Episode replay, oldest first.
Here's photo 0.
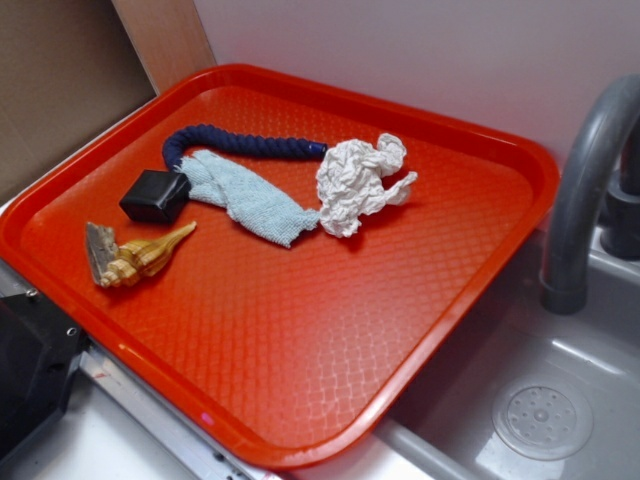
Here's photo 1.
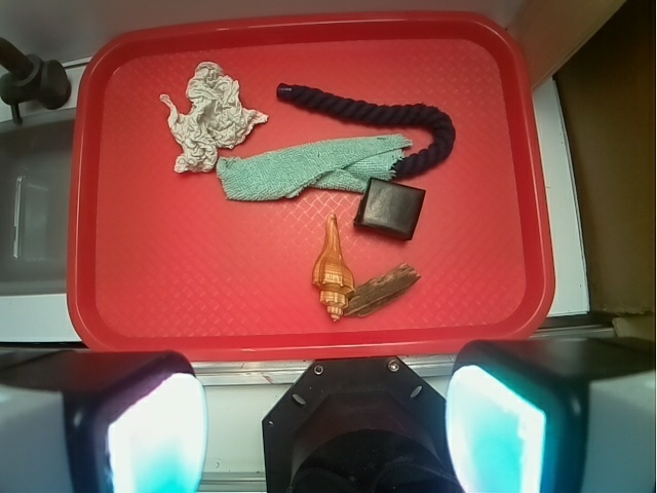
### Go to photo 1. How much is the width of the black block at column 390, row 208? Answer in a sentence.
I'd say 4.7 centimetres.

